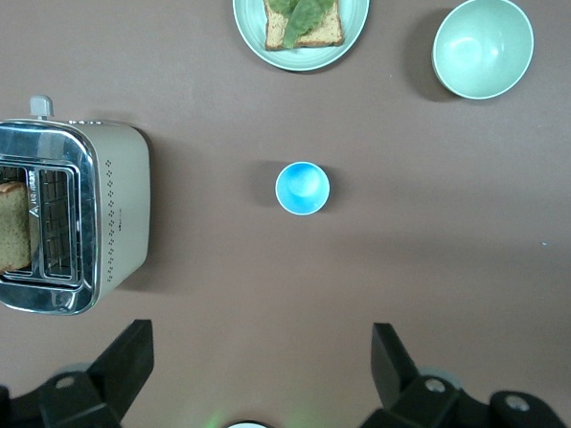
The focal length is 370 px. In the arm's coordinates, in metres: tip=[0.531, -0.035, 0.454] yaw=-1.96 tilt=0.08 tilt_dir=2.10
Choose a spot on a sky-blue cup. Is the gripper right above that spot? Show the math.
Sky-blue cup: at (301, 184)
Going straight down, the gripper lands at: (294, 199)
Gap right in the picture ≈ 0.012 m
Gap up in the picture ≈ 0.022 m
Picture right, in the arm's axes = (cos(yaw), sin(yaw)) = (cos(-1.96), sin(-1.96)) = (-0.379, -0.925)
Picture up, in the arm's axes = (-sin(yaw), cos(yaw)) = (0.925, -0.379)
Move = gap right * picture right + gap up * picture up = 0.012 * (-0.379, -0.925) + 0.022 * (0.925, -0.379) = (0.016, -0.019) m
Target = tip + move = (0.531, -0.035) + (0.016, -0.019) = (0.547, -0.054) m
Length of the move = sqrt(0.016^2 + (-0.019)^2) = 0.025 m
Lined up (within 0.02 m)? 0.025 >= 0.02, so no
